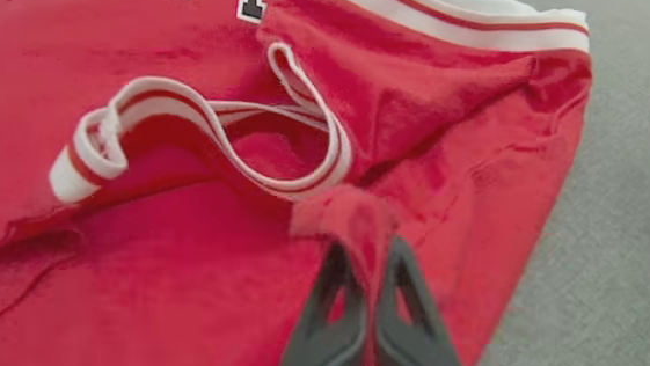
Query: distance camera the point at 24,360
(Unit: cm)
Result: 14.6
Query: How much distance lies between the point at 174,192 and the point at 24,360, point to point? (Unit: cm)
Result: 7.2
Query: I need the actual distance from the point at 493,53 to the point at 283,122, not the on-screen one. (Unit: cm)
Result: 11.8
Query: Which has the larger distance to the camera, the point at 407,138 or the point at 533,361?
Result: point at 407,138
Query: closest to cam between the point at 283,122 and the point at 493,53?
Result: point at 283,122
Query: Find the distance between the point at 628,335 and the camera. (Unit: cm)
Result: 19.5
